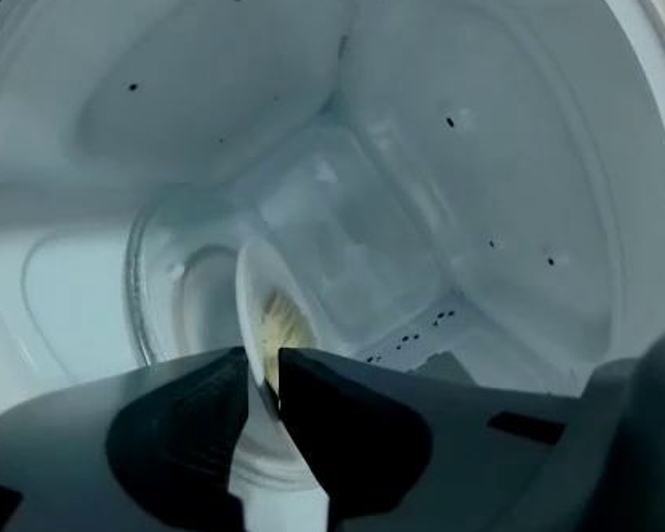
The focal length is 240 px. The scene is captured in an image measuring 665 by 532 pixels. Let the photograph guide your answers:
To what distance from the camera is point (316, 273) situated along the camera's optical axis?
0.993 ft

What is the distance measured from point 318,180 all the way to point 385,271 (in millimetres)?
137

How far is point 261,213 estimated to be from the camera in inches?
10.79

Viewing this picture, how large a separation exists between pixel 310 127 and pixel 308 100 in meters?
0.055

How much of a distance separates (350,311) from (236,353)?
9.37 inches

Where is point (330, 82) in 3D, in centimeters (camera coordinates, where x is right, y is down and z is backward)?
(0.7, -16.4, -18.5)

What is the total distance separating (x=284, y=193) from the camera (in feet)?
0.891

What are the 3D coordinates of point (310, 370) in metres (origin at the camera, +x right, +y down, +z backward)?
(-0.007, 0.036, -0.082)

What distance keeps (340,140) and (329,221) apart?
0.096 meters

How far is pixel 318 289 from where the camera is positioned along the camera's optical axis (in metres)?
0.308

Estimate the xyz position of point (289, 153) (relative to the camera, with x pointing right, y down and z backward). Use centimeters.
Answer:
(-4.5, -13.0, -25.7)

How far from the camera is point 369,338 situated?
33.0cm

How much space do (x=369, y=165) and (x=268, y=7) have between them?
0.212 m

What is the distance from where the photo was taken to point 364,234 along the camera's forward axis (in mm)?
293

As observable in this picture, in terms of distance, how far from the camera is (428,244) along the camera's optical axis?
0.959ft

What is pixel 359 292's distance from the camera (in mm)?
313

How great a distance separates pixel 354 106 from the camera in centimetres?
21.7
